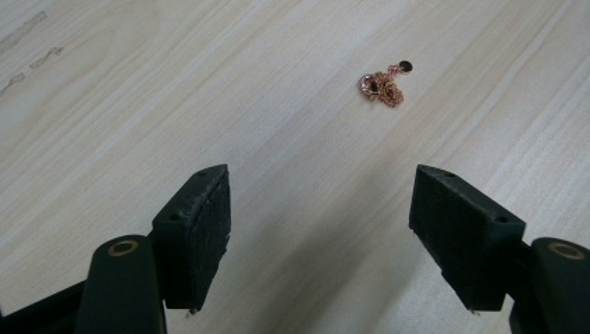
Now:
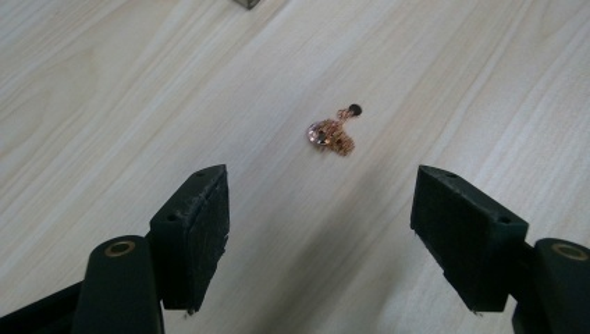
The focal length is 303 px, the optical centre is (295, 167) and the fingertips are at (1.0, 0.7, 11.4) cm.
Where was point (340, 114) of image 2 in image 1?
[390, 69]
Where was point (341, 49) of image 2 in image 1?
[395, 9]
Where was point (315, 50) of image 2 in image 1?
[369, 9]
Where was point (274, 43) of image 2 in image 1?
[331, 0]
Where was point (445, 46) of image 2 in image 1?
[498, 14]
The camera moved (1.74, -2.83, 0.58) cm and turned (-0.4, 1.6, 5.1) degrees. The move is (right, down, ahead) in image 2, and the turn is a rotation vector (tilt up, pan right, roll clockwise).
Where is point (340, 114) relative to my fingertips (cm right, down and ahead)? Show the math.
Same point in image 1: (390, 69)
Lens distortion: small
With the camera's turn undone = (390, 69) rotated by (0.4, -1.6, -5.1) degrees = (372, 60)
Parallax in y = 60 - 114 = -54 px
Pixels from centre = 60 - 167 = -107 px
Depth = (focal length * move down - pixels from centre * move ahead) / parallax = (303 * (-2.83) - (-107) * 0.58) / (-54) = (-857.49 - (-62.06)) / (-54) = -795.43 / (-54) = 14.7 cm
Right of the camera = (x - centre x) * depth / focal length = (340 - 295) * 14.7 / 303 = 2.2 cm
Down from the camera = (y - centre y) * depth / focal length = (114 - 167) * 14.7 / 303 = -2.6 cm
From the fingertips = (right, down, depth) - fingertips = (2.2, -2.6, 14.7) - (1.0, 0.7, 11.4) = (1.2, -3.3, 3.3) cm
Would closing now pinch that exact spot? no
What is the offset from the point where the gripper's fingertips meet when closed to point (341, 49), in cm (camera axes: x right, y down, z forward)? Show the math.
Same point in image 1: (395, 9)
Lens distortion: small
With the camera's turn undone = (395, 9) rotated by (0.4, -1.6, -5.1) degrees = (372, 0)
Parallax in y = 0 - 49 = -49 px
Pixels from centre = 0 - 167 = -167 px
Depth = (focal length * move down - pixels from centre * move ahead) / parallax = (303 * (-2.83) - (-167) * 0.58) / (-49) = (-857.49 - (-96.86)) / (-49) = -760.63 / (-49) = 15.5 cm
Right of the camera = (x - centre x) * depth / focal length = (341 - 295) * 15.5 / 303 = 2.4 cm
Down from the camera = (y - centre y) * depth / focal length = (49 - 167) * 15.5 / 303 = -6.0 cm
From the fingertips = (right, down, depth) - fingertips = (2.4, -6.0, 15.5) - (1.0, 0.7, 11.4) = (1.4, -6.7, 4.1) cm
Would closing now pinch that exact spot? no
